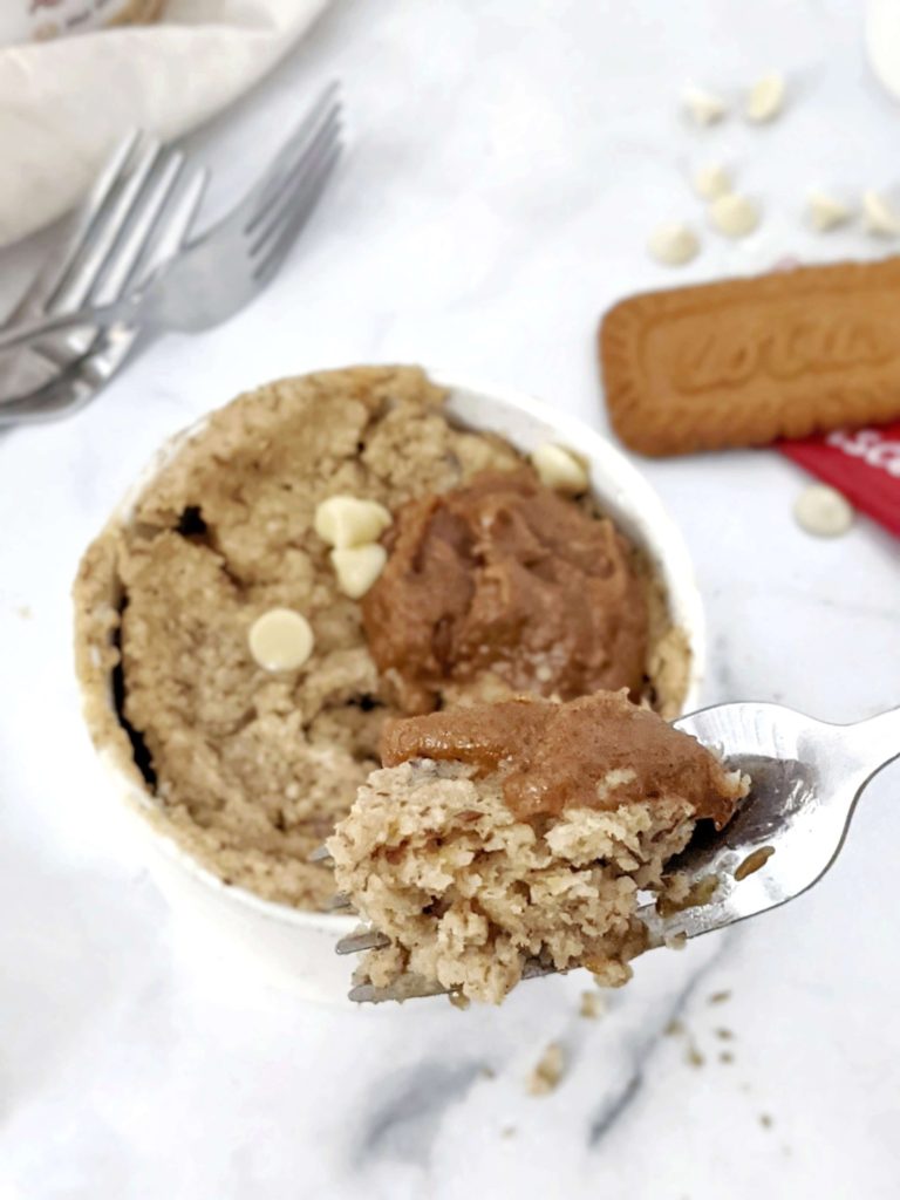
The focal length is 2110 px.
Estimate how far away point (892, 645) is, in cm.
32.8
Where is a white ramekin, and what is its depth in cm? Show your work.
Pixel: (314, 933)
Edge pixels: (199, 952), (612, 448)
Span in pixels = sqrt((612 - 199)^2 + (952 - 448)^2) = 652 px
Actual span ≈ 9.0 cm
Distance from the camera = focal length * actual span / span in pixels = 2110 * 9.0 / 652 = 29.1 cm
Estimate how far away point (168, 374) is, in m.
0.344
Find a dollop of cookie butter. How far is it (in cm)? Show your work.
Pixel: (568, 756)
Edge pixels: (386, 731), (742, 785)
Span in pixels = sqrt((742 - 386)^2 + (785 - 731)^2) = 360 px
Actual span ≈ 4.1 cm
Distance from the camera = focal length * actual span / span in pixels = 2110 * 4.1 / 360 = 24.0 cm
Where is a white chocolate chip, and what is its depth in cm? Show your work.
Pixel: (350, 520)
Edge pixels: (313, 522), (393, 518)
Span in pixels = sqrt((393 - 313)^2 + (522 - 518)^2) = 80 px
Actual span ≈ 1.1 cm
Distance from the camera = focal length * actual span / span in pixels = 2110 * 1.1 / 80 = 29.0 cm
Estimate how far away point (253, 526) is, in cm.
29.8
